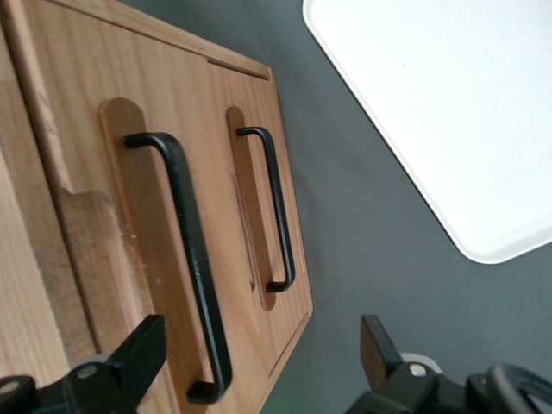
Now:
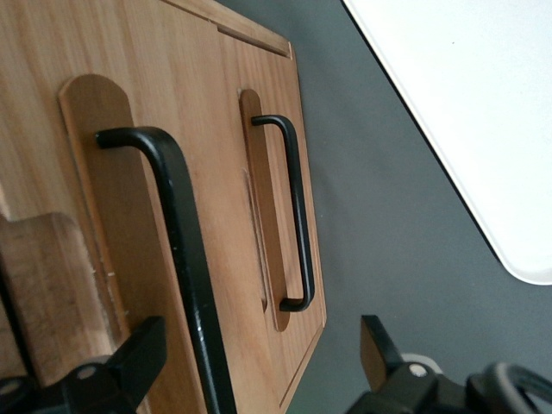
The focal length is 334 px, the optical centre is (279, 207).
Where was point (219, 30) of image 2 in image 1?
[209, 61]
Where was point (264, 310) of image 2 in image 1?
[252, 290]
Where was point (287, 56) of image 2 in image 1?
[267, 79]
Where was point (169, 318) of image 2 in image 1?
[174, 274]
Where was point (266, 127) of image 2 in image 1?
[249, 137]
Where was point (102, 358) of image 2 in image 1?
on the gripper
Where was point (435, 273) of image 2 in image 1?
[404, 261]
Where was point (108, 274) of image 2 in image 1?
[131, 236]
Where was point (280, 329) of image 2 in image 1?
[267, 308]
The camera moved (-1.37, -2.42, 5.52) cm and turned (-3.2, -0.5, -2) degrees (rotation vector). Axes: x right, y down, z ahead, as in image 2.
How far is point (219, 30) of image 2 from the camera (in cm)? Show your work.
In image 1: (209, 61)
Lens distortion: small
With the camera's turn undone = (209, 61) rotated by (3.2, 0.5, 2) degrees = (216, 36)
Parallax in y = 36 - 30 = 6 px, too small to triangulate
Estimated depth ≈ 23.5 cm
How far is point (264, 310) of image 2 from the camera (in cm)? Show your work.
In image 1: (252, 290)
Lens distortion: small
With the camera's turn undone = (252, 290) rotated by (3.2, 0.5, 2) degrees = (253, 269)
Parallax in y = 269 - 310 = -41 px
Pixels from centre = 269 - 207 = 62 px
Depth = (focal length × move down - pixels from centre × move ahead) / parallax = (334 × (-2.42) - 62 × 5.52) / (-41) = (-808.28 - 342.24) / (-41) = -1150.52 / (-41) = 28.1 cm
